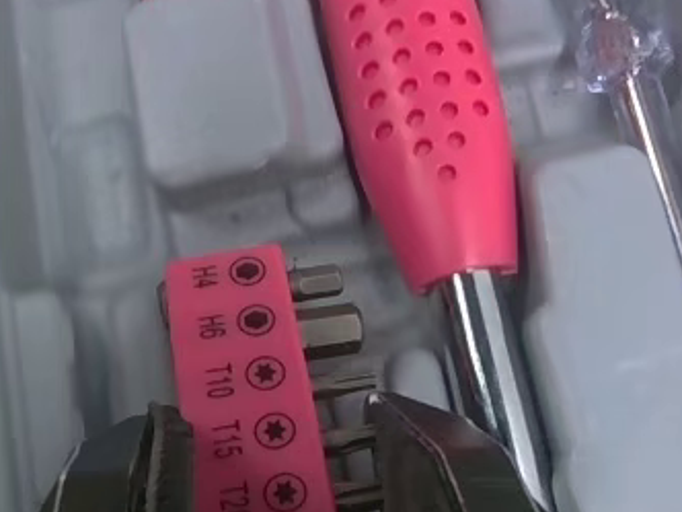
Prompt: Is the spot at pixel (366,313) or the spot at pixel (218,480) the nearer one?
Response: spot at pixel (218,480)

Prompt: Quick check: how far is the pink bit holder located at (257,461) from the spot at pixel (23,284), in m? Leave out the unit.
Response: 0.049

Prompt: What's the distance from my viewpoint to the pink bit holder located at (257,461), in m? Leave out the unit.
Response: 0.093

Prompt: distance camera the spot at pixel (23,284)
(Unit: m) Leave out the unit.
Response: 0.116

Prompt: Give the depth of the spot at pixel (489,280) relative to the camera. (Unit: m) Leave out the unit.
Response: 0.110

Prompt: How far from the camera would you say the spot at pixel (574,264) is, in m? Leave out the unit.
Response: 0.112

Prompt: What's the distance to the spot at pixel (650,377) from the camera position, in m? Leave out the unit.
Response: 0.107

